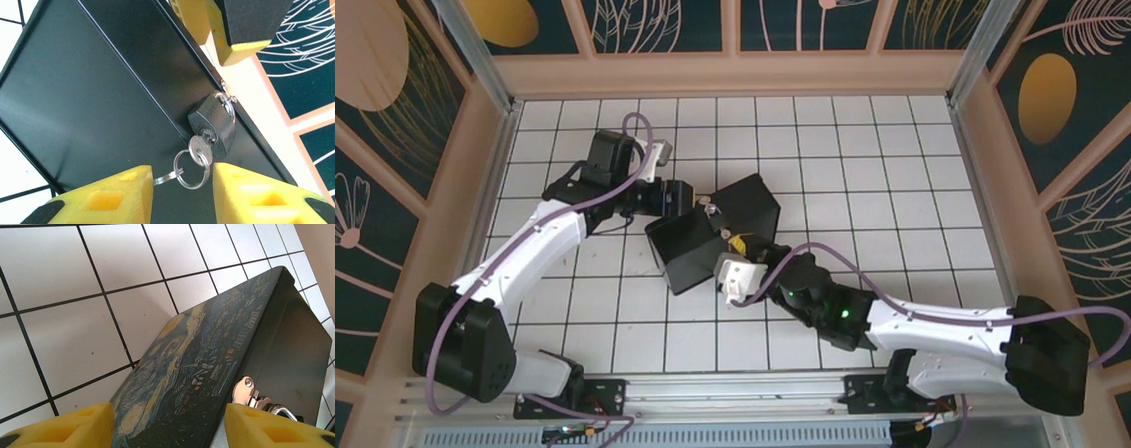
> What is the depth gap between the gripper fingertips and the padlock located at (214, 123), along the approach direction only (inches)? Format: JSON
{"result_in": 1.5}
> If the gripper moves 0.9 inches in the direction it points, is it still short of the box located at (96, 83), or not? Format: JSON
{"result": true}
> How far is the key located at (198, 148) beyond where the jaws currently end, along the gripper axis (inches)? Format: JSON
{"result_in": 1.0}
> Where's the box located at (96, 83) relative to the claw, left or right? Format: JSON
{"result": "left"}
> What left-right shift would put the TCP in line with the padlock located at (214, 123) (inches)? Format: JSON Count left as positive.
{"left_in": -0.7}
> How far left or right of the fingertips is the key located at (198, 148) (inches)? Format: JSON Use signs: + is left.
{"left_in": -0.4}
